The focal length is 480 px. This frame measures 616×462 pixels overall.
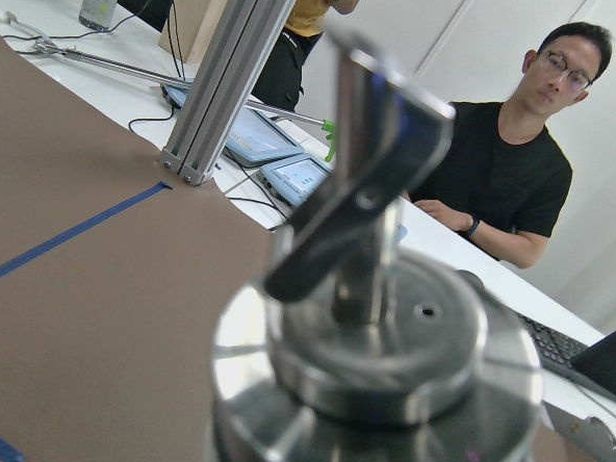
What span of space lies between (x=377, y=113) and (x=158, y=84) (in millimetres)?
1068

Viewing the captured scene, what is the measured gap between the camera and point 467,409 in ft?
0.40

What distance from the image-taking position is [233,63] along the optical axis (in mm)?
547

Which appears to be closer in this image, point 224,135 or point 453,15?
point 224,135

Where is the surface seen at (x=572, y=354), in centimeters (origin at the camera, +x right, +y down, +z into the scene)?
(56.9, 26.5, 104.1)

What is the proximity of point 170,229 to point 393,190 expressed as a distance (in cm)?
47.1

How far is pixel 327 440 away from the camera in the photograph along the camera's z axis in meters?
0.12

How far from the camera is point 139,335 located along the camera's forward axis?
1.387 feet

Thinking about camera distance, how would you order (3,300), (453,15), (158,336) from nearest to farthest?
(3,300) < (158,336) < (453,15)

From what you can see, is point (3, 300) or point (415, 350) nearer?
point (415, 350)

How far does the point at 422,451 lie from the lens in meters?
0.12

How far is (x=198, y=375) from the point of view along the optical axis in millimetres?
423

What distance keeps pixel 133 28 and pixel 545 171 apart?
1.21 metres

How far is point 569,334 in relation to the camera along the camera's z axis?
3.844 feet

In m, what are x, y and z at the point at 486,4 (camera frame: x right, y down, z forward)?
(0.779, -0.988, 2.093)

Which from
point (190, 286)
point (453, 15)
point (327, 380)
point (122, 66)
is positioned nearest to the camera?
point (327, 380)

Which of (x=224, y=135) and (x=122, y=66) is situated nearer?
(x=224, y=135)

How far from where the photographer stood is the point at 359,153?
11.3 cm

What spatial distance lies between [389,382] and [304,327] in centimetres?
2.9

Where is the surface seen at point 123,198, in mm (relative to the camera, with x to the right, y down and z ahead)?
(-212, -38, 550)

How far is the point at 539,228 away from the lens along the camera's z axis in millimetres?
1431

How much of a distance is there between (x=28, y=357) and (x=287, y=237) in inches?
12.25
